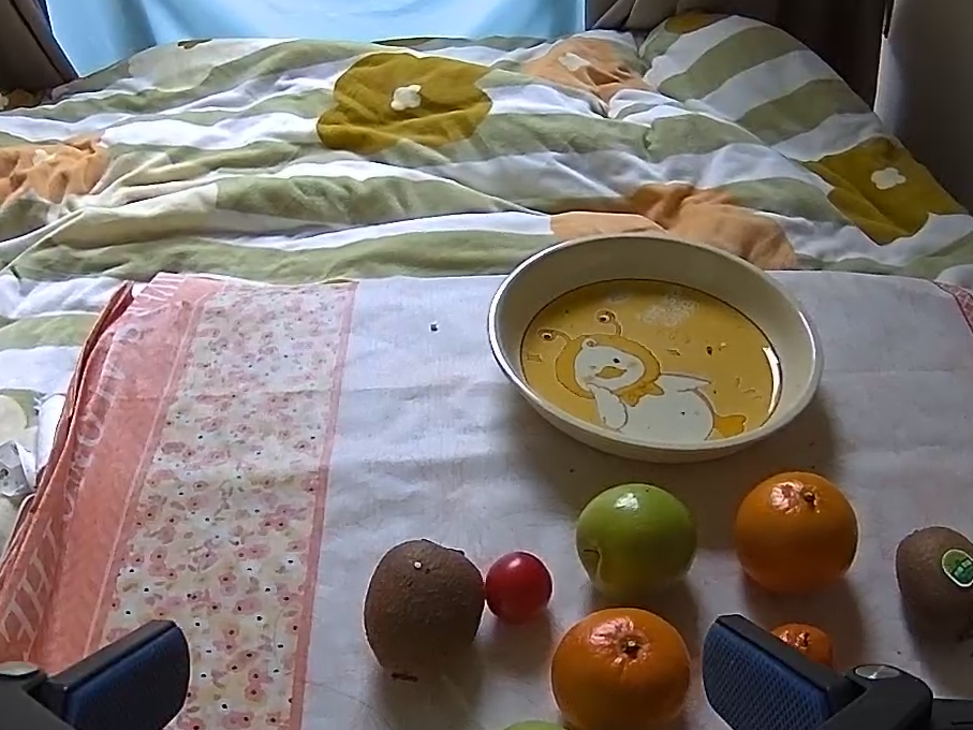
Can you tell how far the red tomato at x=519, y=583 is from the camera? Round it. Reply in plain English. The red tomato at x=519, y=583 lies at roughly 0.36 m from the camera.
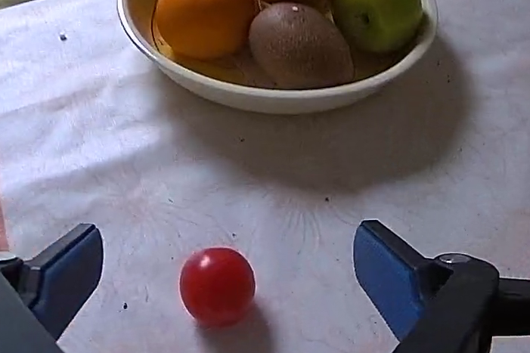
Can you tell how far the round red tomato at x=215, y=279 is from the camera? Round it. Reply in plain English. The round red tomato at x=215, y=279 lies at roughly 0.22 m from the camera.
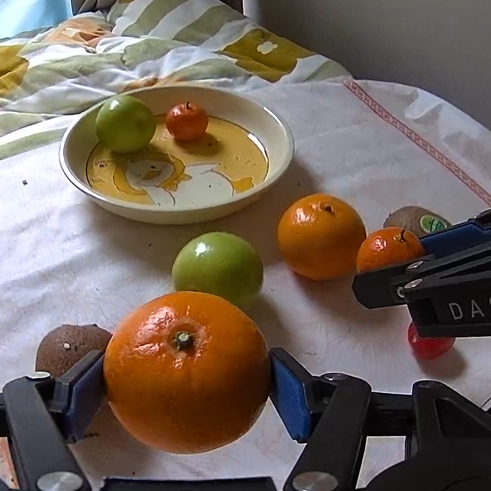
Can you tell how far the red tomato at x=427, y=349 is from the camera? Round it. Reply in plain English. The red tomato at x=427, y=349 lies at roughly 0.24 m from the camera.
